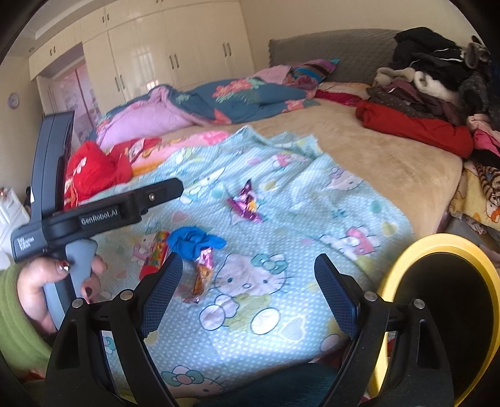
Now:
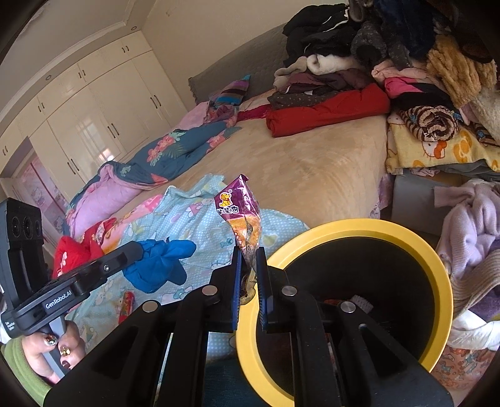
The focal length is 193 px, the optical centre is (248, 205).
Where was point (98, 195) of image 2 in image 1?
[142, 114]
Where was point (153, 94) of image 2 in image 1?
[227, 41]
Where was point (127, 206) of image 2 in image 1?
[173, 134]
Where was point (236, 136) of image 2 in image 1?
[316, 109]
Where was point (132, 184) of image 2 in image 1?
[187, 114]
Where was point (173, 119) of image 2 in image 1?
[239, 73]
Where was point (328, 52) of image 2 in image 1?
[436, 77]
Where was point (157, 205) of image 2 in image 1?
[220, 141]
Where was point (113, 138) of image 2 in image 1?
[171, 69]
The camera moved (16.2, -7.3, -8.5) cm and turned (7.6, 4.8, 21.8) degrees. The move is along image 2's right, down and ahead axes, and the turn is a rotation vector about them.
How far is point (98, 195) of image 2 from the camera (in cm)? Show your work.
In image 1: (142, 114)
Lens distortion: too large to triangulate
Depth ≈ 104.9 cm
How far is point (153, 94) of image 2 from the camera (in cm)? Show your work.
In image 1: (227, 41)
Lens distortion: too large to triangulate
Depth ≈ 238.8 cm
